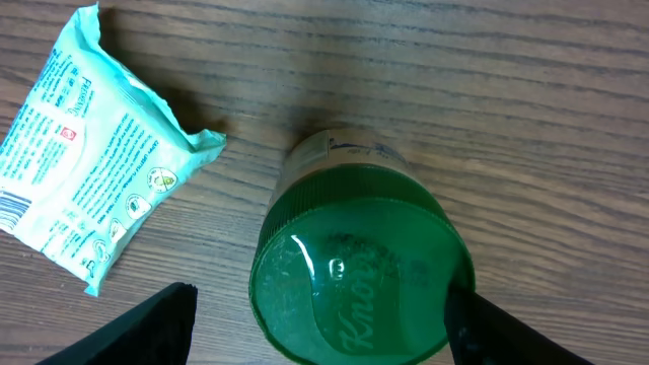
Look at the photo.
To be in line with the green-lidded jar, the fingertips should slide 1.1 cm right.
The axial distance from the jaws to the packet is 6.1 cm.
Measured sideways from the fingers, the position of the packet is 9.7 cm left.
To bring the jaws onto the packet vertically in the wrist view, the gripper should travel 2.3 cm up.
